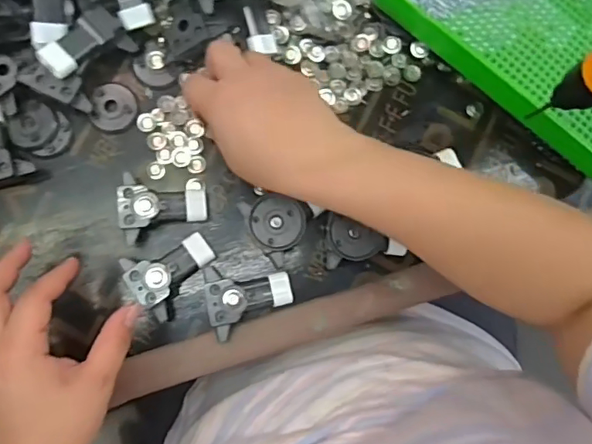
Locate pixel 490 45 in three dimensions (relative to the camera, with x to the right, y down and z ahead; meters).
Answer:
(0.159, -0.144, 0.429)

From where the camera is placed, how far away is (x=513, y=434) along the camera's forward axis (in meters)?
0.298

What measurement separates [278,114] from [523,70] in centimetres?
22.1

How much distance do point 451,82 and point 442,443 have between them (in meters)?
0.291

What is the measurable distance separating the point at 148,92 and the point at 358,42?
17.9 cm

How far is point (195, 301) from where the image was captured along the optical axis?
414 mm

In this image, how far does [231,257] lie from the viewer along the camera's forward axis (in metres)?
0.419

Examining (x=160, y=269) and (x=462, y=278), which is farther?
(x=160, y=269)

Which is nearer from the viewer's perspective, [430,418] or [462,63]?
[430,418]

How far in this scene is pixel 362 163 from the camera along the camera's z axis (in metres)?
0.353

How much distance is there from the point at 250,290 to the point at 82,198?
154 millimetres

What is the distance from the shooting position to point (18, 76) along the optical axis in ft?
1.323

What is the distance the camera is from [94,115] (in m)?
0.421

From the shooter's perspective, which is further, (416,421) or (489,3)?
(489,3)

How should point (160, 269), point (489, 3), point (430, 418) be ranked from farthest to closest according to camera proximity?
1. point (489, 3)
2. point (160, 269)
3. point (430, 418)

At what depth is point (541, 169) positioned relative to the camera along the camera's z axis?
17.52 inches

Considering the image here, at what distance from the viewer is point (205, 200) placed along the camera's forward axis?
0.411 metres

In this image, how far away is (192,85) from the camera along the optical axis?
14.23 inches

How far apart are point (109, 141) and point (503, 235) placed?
0.307m

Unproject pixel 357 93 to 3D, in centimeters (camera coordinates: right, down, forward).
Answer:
(5.1, -10.7, 43.9)

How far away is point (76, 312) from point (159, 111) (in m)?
0.177

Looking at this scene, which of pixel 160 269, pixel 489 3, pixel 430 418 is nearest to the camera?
pixel 430 418

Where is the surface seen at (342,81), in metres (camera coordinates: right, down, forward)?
(0.039, -0.117, 0.437)
